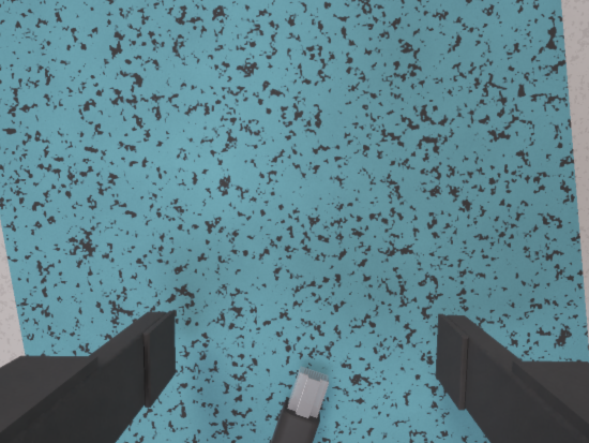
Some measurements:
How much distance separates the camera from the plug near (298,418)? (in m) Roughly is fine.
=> Roughly 0.16 m.
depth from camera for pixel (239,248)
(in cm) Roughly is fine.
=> 17 cm.
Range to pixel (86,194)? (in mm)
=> Roughly 173 mm from the viewpoint.
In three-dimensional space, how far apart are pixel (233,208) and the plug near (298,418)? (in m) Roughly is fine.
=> My estimate is 0.08 m.
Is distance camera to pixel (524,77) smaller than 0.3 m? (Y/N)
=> Y
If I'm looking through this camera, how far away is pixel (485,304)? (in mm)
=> 166 mm, roughly.
